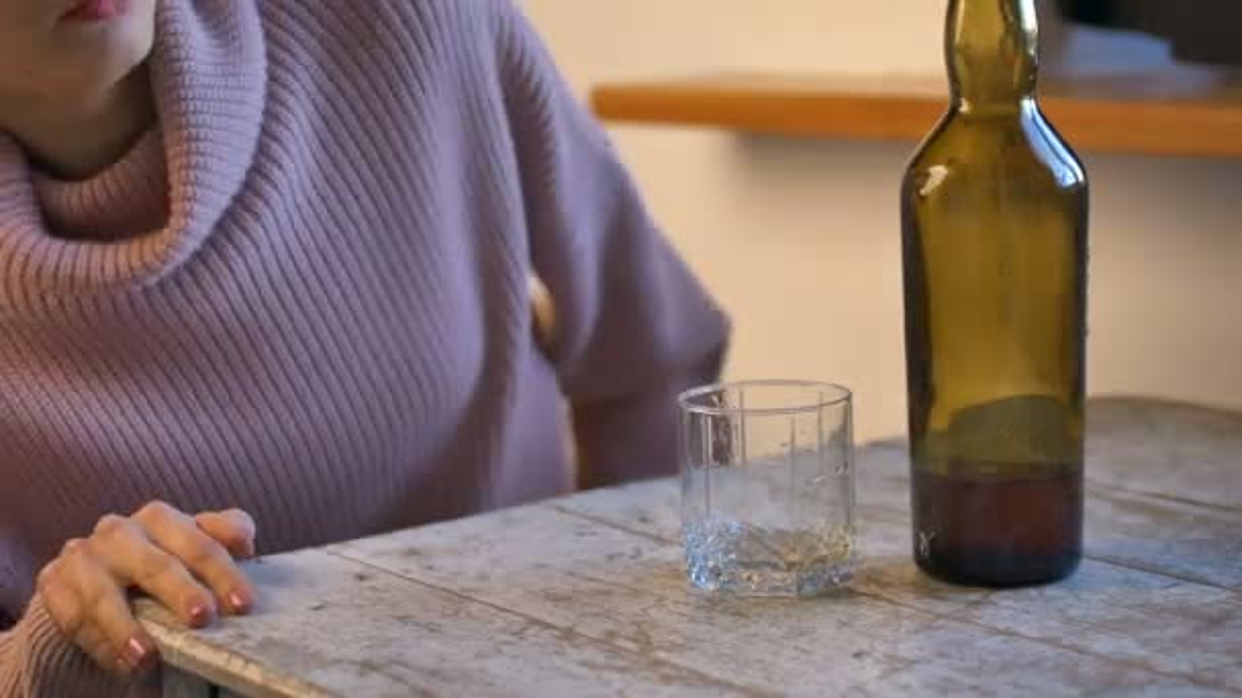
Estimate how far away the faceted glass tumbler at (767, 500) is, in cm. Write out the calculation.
Opposite edges: (769, 379), (769, 595)
True span ≈ 9.5 cm
Apparent span = 595 - 379 = 216 px
Focal length ≈ 3100 px
Depth = focal length * true span / apparent span = 3100 * 9.5 / 216 = 136.3 cm
